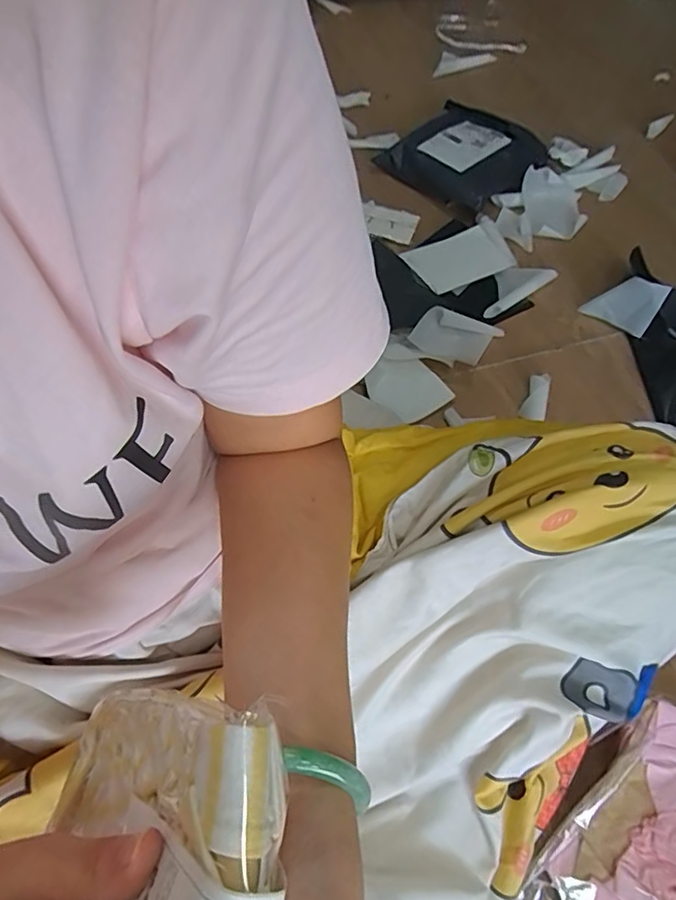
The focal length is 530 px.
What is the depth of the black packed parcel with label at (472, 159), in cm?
93.6
